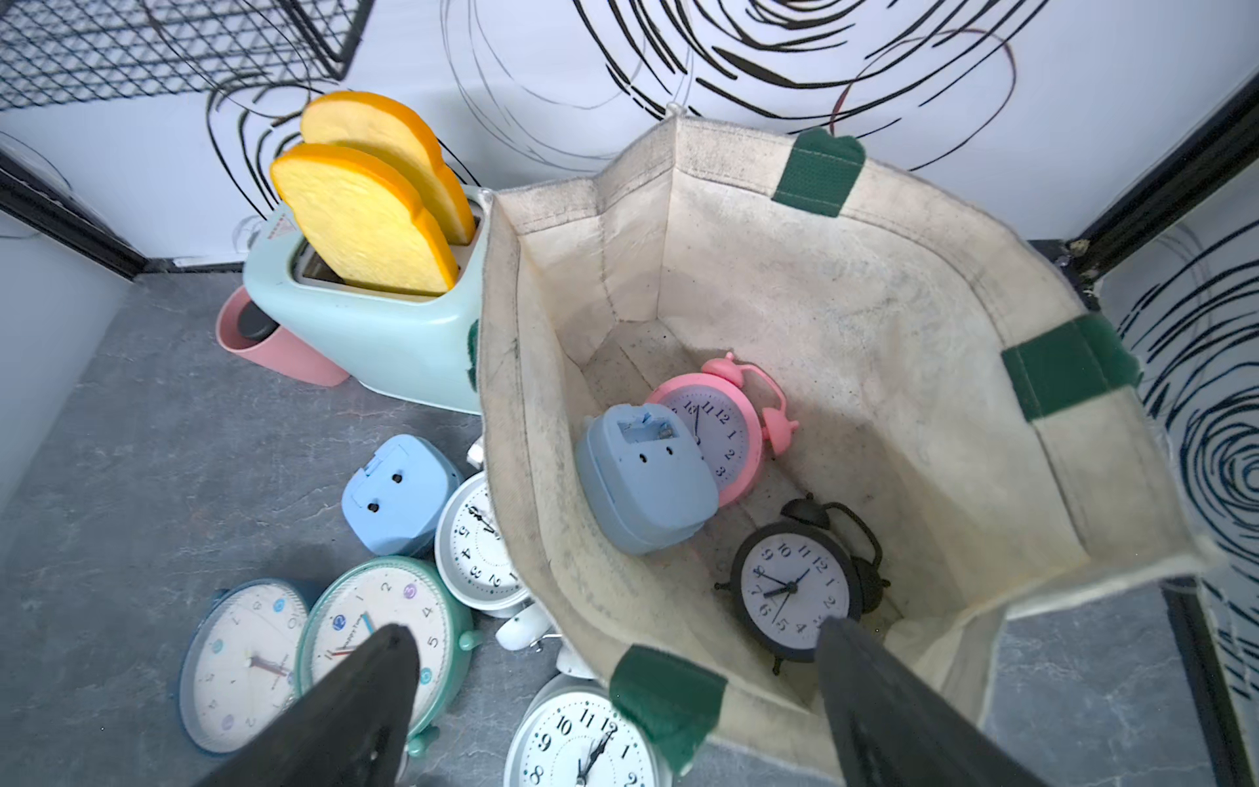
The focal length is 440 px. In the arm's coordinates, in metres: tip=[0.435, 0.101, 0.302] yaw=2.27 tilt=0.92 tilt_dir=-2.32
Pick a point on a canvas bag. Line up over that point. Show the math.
Canvas bag: pixel (758, 244)
Where the gripper would land: (674, 624)
Gap right in the picture ≈ 0.071 m
Gap up in the picture ≈ 0.213 m
Picture right, in the arm's axes = (cos(yaw), sin(yaw)) = (cos(2.27), sin(2.27)) = (-0.644, 0.765)
Picture up, in the arm's axes = (-sin(yaw), cos(yaw)) = (-0.765, -0.644)
Move = gap right × picture right + gap up × picture up = 0.071 × (-0.644, 0.765) + 0.213 × (-0.765, -0.644) = (-0.209, -0.083) m
Goal = tip + move = (0.435, 0.101) + (-0.209, -0.083) = (0.226, 0.018) m
Distance to move = √((-0.209)² + (-0.083)²) = 0.225 m
Already lined up (within 0.02 m)? 0.225 ≥ 0.02, so no
